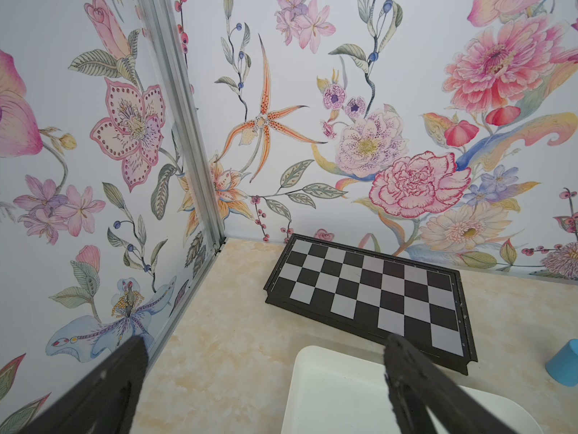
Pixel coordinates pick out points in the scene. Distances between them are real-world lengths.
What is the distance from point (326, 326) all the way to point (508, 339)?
27.1 cm

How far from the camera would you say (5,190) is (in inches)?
8.67

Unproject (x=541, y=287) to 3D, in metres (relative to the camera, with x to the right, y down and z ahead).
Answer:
(0.445, 0.117, 0.480)

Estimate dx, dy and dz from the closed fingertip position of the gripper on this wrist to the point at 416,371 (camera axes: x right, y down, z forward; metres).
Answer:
(0.049, -0.003, -0.014)

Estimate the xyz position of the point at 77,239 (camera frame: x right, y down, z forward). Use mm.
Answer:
(-281, 28, 297)

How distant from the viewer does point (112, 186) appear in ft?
1.115

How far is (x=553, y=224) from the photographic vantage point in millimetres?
466

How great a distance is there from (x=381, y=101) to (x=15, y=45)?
18.37 inches

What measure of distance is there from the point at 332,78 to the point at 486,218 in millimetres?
371

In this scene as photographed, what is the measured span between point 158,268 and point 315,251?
1.036ft

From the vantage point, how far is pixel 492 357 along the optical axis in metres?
0.387

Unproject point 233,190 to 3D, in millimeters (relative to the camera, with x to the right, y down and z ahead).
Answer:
(-133, -60, 564)

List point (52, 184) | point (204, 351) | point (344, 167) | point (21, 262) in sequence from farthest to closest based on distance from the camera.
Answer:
point (344, 167) → point (204, 351) → point (52, 184) → point (21, 262)

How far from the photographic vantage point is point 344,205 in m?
0.528

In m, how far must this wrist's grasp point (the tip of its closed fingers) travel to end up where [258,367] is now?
0.329

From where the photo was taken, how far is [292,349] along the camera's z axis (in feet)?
1.301

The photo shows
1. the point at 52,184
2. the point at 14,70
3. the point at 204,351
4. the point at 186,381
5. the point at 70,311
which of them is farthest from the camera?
the point at 204,351

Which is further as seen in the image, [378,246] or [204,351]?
[378,246]

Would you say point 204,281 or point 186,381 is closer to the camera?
point 186,381

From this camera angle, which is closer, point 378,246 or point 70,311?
point 70,311

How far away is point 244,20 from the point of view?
0.379 metres

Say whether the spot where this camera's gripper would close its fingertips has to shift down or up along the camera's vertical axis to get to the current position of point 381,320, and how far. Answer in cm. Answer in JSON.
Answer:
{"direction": "down", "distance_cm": 10.0}

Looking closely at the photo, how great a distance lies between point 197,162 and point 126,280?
0.832ft

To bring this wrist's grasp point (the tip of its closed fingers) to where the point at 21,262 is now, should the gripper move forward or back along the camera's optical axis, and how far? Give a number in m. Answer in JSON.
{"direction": "forward", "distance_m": 0.144}

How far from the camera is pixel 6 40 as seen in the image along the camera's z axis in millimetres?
209

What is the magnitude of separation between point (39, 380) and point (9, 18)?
37.3cm

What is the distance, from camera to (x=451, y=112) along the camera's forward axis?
1.312 ft
